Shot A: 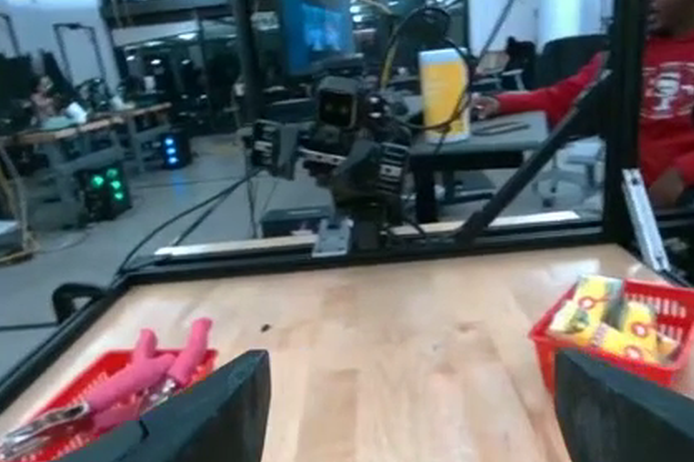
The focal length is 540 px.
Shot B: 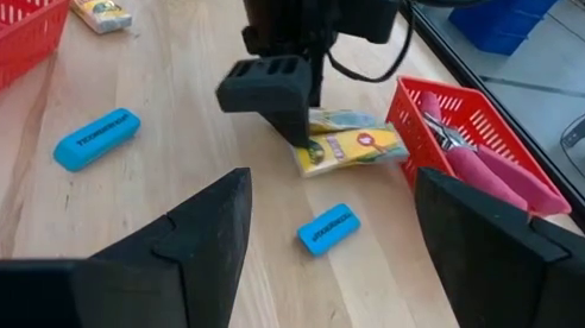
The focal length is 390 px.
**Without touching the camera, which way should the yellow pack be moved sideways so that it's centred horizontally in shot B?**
right

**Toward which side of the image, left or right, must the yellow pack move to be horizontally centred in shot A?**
left

